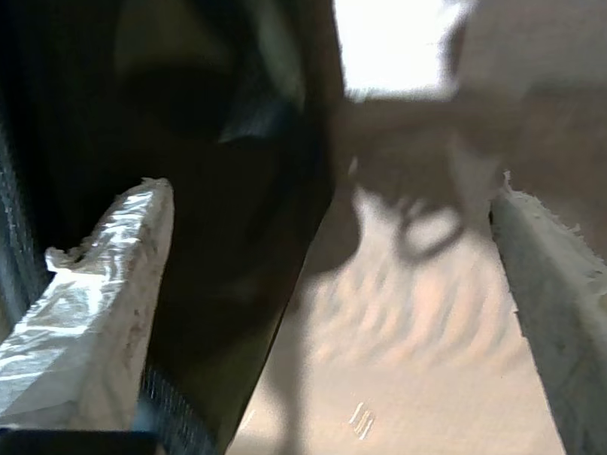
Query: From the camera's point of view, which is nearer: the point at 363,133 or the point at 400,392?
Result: In the comparison between the point at 363,133 and the point at 400,392, the closer to the camera is the point at 363,133.
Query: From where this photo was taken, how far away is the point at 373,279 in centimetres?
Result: The camera sees the point at 373,279 at a depth of 29.8 centimetres.
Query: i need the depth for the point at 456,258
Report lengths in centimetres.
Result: The scene depth at the point at 456,258 is 27.9 centimetres.
